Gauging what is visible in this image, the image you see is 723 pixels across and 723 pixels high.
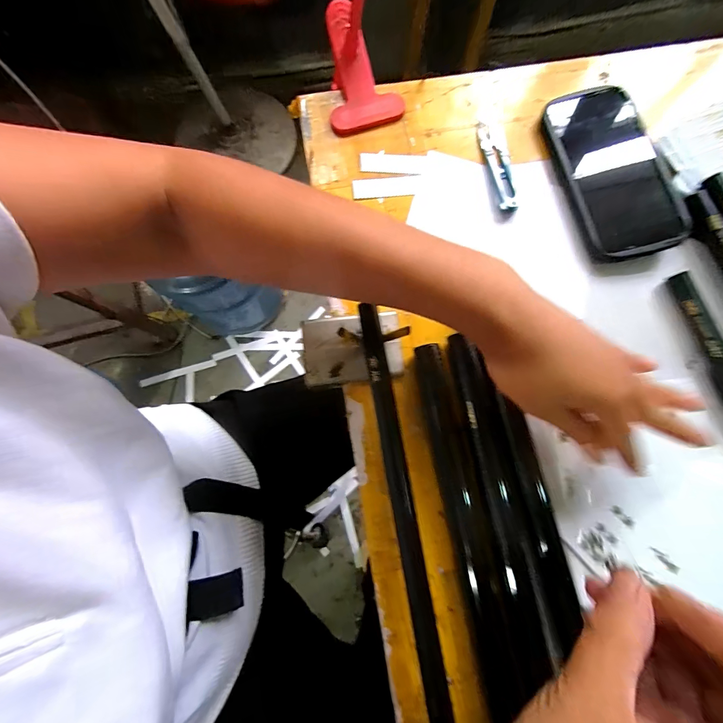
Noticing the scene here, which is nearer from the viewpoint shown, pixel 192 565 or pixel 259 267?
pixel 259 267

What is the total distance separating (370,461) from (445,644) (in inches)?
5.58

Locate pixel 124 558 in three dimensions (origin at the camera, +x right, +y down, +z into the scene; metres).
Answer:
(-0.148, 0.123, 0.217)

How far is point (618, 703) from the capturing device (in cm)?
12.3

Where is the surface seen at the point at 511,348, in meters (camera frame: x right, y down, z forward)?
(0.085, -0.007, 0.196)

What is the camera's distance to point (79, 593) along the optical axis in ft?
0.60

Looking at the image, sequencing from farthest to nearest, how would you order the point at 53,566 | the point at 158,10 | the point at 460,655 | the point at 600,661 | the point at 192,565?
the point at 158,10 > the point at 192,565 > the point at 460,655 > the point at 53,566 > the point at 600,661

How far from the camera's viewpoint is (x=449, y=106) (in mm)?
343

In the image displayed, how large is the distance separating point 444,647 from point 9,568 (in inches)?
10.58

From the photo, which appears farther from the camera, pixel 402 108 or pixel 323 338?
pixel 402 108

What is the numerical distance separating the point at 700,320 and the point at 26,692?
0.49m

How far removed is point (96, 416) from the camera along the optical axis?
0.23 meters

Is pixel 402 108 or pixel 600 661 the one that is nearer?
pixel 600 661

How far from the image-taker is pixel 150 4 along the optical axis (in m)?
0.79

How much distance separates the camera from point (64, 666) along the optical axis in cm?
17.9

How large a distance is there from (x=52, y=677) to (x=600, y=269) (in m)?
0.46

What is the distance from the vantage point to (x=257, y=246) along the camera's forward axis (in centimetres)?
21.2

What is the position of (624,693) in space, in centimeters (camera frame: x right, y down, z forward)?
(9.4, 11.8, 12.4)

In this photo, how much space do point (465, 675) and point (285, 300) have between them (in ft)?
3.15

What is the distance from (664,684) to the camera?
0.15 m

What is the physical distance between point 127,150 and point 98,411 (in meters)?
0.17

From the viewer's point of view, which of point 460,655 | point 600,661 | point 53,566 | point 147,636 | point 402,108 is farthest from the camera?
point 402,108

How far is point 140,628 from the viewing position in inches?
8.34
